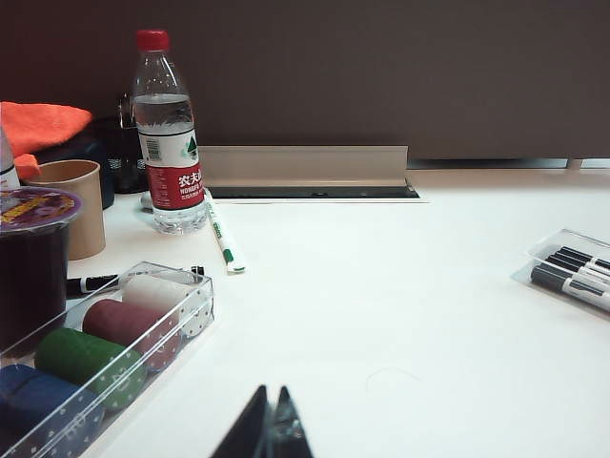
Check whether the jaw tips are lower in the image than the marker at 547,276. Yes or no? yes
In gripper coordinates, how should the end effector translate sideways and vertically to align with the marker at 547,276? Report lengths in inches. 9.4 inches right / 6.6 inches down
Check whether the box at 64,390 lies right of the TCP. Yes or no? no
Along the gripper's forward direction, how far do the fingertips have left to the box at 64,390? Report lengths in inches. around 4.6 inches
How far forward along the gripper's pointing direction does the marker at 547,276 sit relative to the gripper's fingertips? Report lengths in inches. around 11.5 inches
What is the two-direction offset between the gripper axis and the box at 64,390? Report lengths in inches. 5.6 inches left / 5.2 inches down
